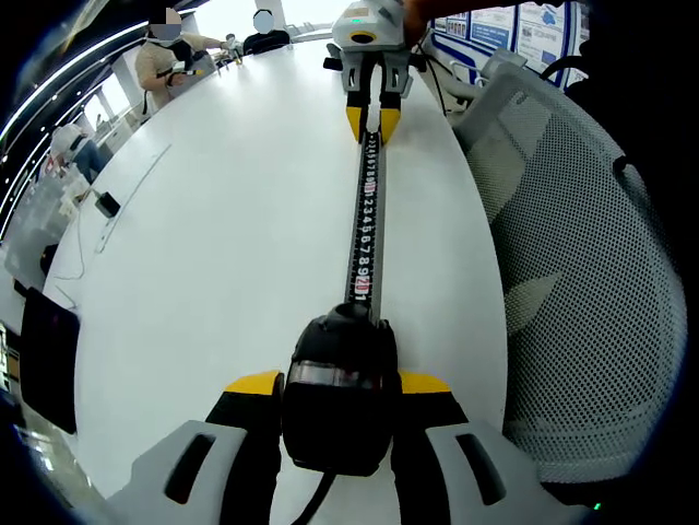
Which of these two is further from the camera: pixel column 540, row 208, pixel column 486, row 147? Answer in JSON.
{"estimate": "pixel column 486, row 147"}
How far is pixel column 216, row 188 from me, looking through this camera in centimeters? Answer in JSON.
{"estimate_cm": 26.2}
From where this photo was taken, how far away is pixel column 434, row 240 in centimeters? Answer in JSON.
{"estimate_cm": 19.9}
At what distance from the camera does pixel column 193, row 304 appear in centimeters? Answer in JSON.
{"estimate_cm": 18.7}
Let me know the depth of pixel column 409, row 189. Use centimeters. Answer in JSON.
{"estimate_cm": 23.0}
